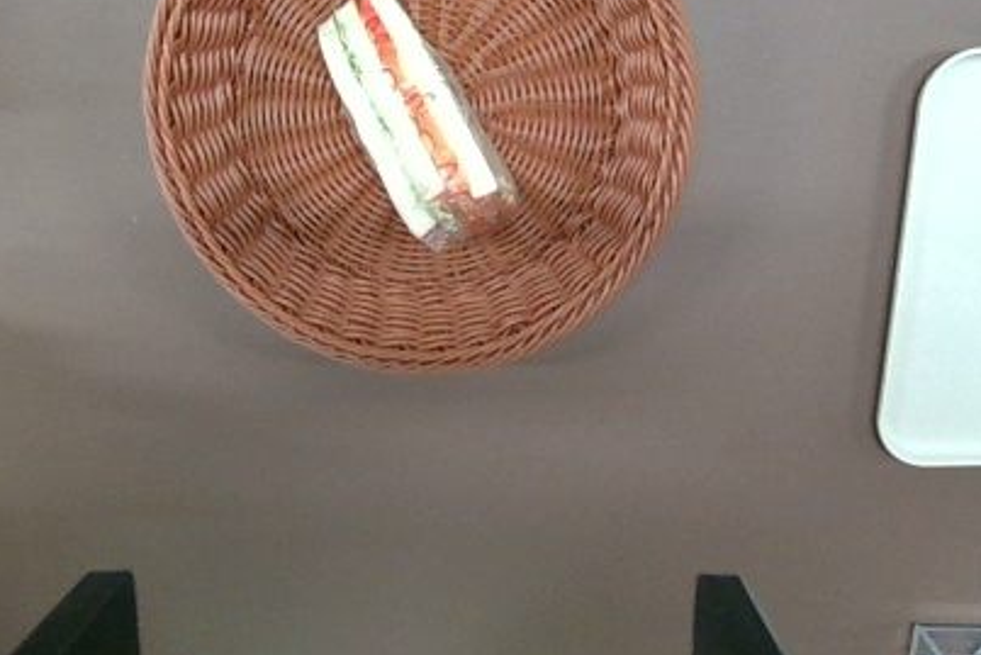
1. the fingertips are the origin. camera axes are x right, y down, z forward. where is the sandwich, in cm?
(-2.8, -13.8, 30.0)
